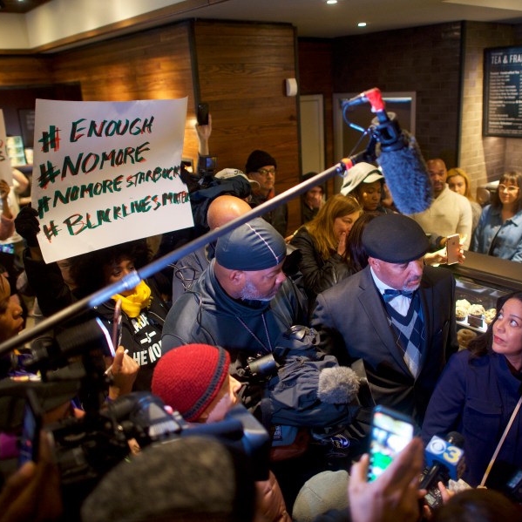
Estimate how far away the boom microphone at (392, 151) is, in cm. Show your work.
Edges: (357, 95), (427, 208)
Real size parallel to the image plane ≈ 32.0 cm
Apparent size = sqrt((427 - 357)^2 + (208 - 95)^2) = 133 px
Focal length ≈ 490 px
Depth = focal length * real size / apparent size = 490 * 32.0 / 133 = 117.9 cm
